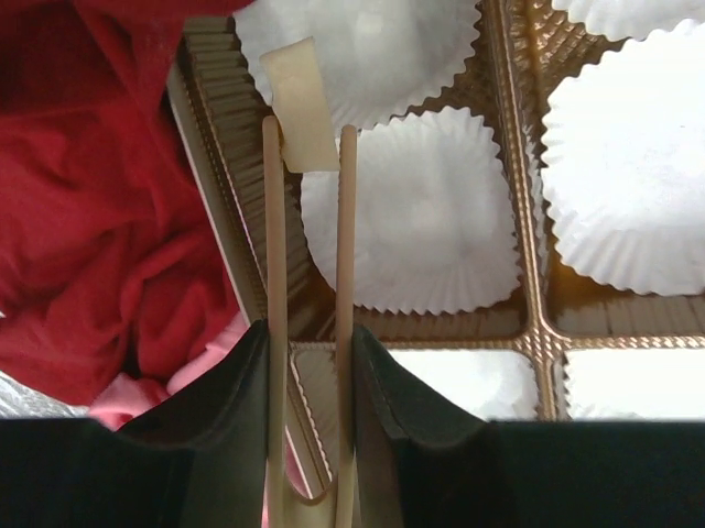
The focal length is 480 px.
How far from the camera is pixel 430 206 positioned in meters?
0.193

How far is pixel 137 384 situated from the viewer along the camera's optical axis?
26.1 cm

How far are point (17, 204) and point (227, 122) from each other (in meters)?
0.160

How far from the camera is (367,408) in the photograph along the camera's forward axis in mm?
88

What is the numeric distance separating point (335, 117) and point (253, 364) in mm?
104

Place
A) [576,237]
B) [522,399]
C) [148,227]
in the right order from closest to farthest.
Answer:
1. [576,237]
2. [522,399]
3. [148,227]

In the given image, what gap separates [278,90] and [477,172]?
0.282ft

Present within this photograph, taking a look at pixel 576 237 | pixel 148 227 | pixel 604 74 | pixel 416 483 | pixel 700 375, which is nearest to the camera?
pixel 416 483

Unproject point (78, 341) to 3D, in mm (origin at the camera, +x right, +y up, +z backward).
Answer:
(-156, -44, -259)

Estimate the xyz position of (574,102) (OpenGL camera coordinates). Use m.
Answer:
(0.066, 0.048, -0.145)

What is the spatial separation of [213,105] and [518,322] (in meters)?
0.126

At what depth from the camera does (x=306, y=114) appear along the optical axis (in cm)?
12.7

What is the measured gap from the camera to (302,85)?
123mm

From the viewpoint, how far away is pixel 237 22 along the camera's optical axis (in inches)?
6.74

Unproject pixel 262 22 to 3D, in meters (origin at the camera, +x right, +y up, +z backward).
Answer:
(-0.032, 0.086, -0.167)

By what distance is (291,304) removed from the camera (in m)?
0.195

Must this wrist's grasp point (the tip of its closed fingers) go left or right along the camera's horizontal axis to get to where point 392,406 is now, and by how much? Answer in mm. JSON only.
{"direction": "right", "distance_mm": 19}

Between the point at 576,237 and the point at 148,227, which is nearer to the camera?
the point at 576,237

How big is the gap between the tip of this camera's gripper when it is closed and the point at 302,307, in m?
0.049

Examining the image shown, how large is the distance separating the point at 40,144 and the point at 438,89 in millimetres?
169

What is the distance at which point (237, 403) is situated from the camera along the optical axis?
3.20 inches

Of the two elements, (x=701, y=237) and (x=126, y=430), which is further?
(x=701, y=237)

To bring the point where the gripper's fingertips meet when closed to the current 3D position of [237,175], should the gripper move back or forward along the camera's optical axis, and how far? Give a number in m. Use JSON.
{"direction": "forward", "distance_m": 0.021}

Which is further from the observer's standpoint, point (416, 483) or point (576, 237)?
point (576, 237)

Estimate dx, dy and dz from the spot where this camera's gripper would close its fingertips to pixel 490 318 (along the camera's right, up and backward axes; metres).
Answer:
(0.059, 0.002, -0.017)

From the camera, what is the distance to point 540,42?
0.484 feet
